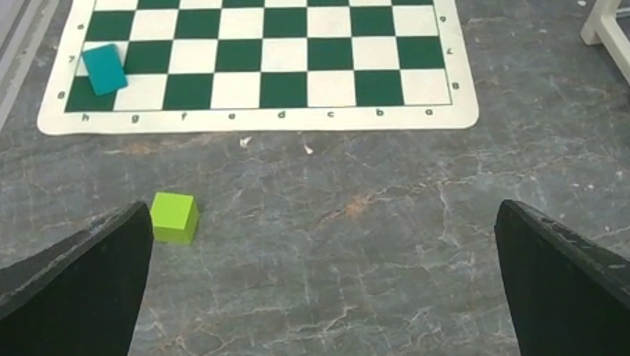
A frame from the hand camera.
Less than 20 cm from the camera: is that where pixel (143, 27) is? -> No
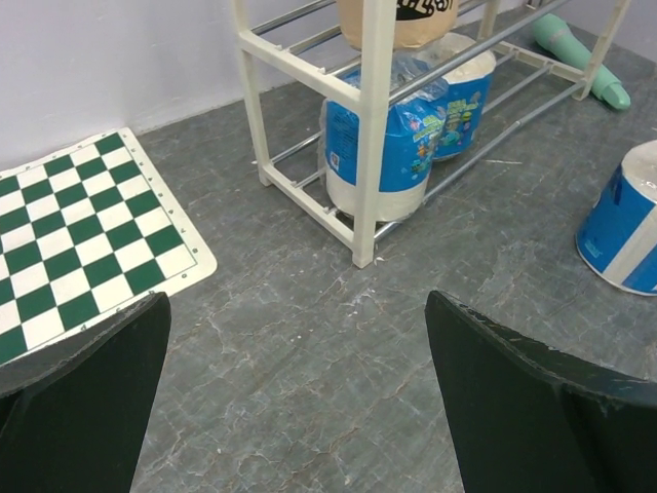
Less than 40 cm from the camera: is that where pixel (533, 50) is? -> No
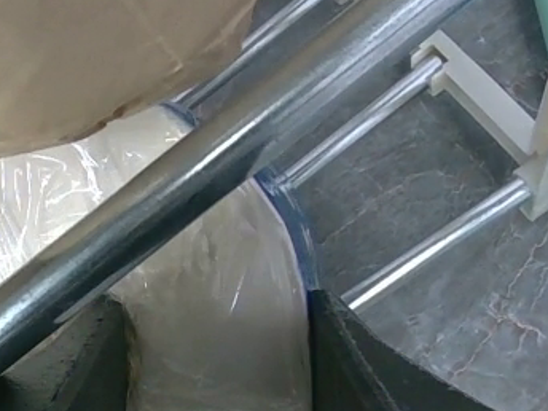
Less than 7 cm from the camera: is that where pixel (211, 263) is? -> No
